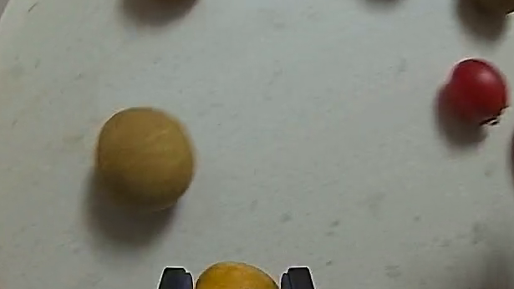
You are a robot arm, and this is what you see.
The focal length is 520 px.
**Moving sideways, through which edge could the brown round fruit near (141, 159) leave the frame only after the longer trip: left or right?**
Right.

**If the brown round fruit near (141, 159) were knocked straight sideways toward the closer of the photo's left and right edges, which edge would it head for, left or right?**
Left.

